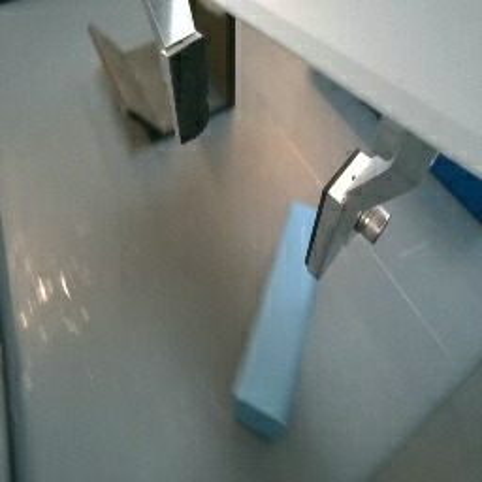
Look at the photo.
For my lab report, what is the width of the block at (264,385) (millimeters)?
26 mm

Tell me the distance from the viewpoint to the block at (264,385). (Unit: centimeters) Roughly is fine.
14 cm

